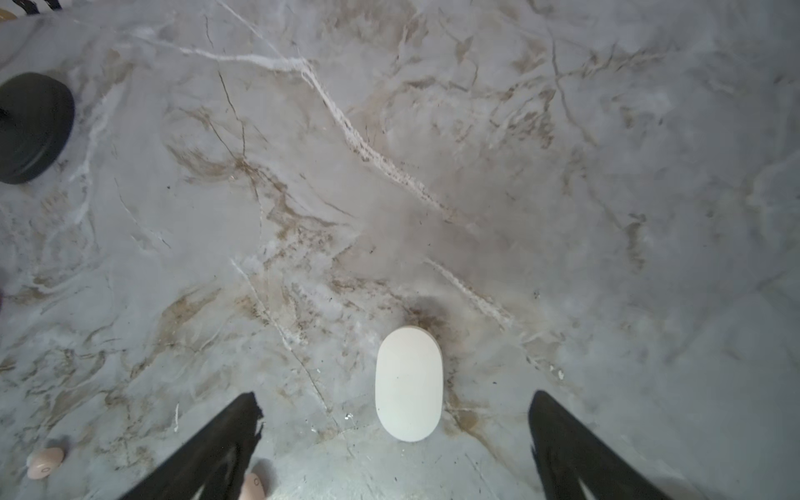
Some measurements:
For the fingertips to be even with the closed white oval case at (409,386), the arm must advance 5.3 cm.
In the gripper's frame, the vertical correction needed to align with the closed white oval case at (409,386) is 5.7 cm down.
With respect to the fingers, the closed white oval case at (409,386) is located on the right.
